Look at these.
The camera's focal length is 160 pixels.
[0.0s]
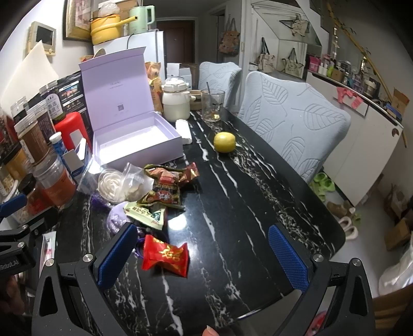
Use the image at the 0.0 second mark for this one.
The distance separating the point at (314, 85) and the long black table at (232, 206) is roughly one hundred seventy-five centimetres.
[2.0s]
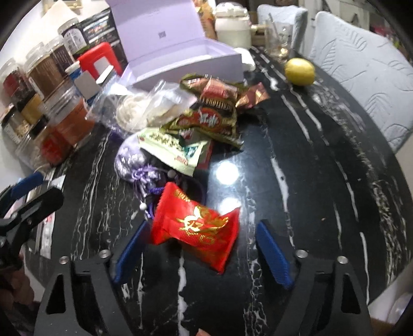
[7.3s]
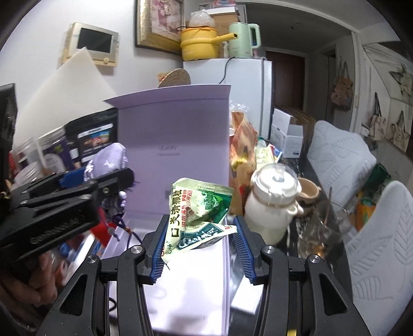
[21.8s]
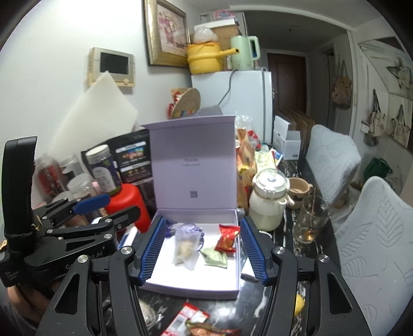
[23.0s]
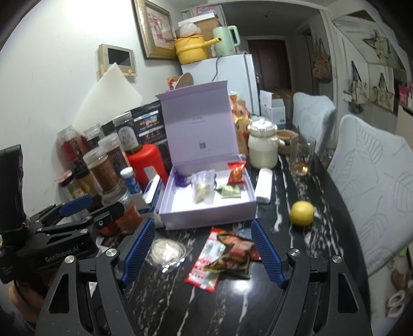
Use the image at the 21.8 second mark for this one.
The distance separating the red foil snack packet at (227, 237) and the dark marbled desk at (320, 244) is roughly twenty-seven centimetres.
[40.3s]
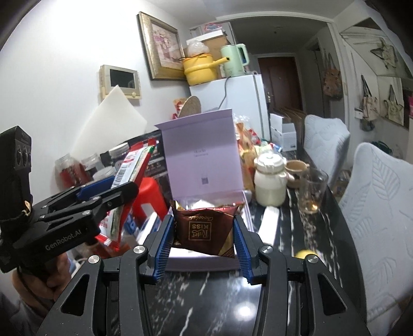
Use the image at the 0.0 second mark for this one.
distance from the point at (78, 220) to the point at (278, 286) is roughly thirty-nine centimetres
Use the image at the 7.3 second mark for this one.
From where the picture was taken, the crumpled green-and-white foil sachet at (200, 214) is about eleven centimetres away.
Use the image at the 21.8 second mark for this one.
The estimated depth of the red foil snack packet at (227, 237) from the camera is thirty-three centimetres.
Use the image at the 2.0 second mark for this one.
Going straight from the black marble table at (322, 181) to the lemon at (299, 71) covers nineteen centimetres.
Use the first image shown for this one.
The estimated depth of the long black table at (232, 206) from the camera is twenty-nine centimetres.
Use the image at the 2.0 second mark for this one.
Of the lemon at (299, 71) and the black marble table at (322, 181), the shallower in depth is the black marble table.
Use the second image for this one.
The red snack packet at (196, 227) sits ten centimetres from the camera.
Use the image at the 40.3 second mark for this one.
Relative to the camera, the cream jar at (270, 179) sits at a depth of thirty-nine centimetres.
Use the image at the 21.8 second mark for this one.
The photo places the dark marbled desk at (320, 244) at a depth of thirty-two centimetres.
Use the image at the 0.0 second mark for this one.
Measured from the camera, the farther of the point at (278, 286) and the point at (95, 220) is the point at (95, 220).
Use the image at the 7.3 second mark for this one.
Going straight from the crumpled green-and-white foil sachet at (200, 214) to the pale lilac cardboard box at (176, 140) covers twenty centimetres.
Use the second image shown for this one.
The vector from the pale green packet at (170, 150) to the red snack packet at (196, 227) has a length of six centimetres.
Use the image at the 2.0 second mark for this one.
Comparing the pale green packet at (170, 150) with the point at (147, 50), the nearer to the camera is the pale green packet at (170, 150).
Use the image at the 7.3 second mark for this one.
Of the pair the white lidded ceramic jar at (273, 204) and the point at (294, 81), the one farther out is the point at (294, 81).
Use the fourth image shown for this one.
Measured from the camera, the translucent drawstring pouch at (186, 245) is thirty-four centimetres away.
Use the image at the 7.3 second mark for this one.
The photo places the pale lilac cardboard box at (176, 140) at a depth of twenty-eight centimetres.
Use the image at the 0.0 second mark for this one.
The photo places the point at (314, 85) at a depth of one hundred seventeen centimetres.
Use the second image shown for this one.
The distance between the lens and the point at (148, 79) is twenty centimetres.
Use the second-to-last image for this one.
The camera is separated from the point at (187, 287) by twenty-four centimetres.
